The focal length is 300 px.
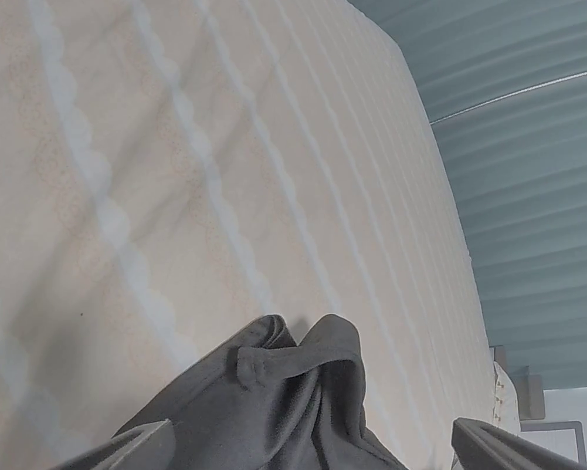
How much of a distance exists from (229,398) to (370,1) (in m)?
1.766

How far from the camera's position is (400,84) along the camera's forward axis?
2.798 feet

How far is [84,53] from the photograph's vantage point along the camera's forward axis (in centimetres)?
15.1

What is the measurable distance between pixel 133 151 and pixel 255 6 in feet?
0.876

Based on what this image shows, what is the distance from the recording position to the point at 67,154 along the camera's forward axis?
136mm

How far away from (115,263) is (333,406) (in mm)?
195

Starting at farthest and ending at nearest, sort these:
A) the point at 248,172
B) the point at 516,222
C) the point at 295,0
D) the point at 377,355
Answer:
the point at 516,222
the point at 295,0
the point at 377,355
the point at 248,172

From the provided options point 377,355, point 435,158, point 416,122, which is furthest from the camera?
point 435,158

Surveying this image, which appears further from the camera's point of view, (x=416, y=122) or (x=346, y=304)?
(x=416, y=122)

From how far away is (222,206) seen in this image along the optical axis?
20.8 centimetres

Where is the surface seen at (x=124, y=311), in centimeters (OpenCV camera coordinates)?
(-8.6, 3.6, 13.9)

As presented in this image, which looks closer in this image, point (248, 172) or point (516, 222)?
point (248, 172)

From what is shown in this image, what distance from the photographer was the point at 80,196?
0.137m

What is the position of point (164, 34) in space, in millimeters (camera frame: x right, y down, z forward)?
(-97, -151, 201)

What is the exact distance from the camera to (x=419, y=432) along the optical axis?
37.4 centimetres

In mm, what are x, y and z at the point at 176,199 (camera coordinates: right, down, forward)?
(-71, -23, 181)

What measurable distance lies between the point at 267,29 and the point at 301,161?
0.168 metres

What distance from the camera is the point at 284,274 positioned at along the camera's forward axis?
0.238 meters

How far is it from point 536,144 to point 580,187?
11.37 inches

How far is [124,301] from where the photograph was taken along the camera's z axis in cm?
14.1

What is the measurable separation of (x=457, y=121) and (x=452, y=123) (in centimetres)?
2.4

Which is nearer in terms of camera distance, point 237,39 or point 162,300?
point 162,300

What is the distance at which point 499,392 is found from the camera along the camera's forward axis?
1076mm
